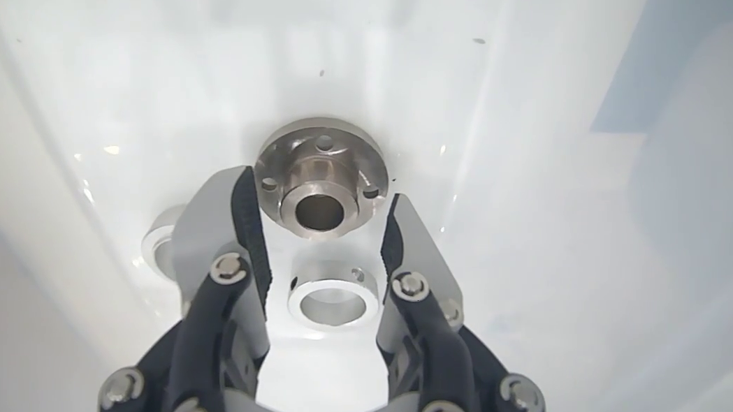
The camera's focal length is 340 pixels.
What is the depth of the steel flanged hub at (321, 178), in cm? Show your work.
Physical span ≈ 4.7 cm
Edges: (308, 119), (334, 237)
Span in the image = √((334 - 308)² + (237 - 119)²) = 121 px
Depth = focal length × physical span / span in the image = 340 × 4.7 / 121 = 13.2 cm
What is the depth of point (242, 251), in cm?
9.7
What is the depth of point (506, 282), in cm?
18.6
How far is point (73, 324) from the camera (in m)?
0.233
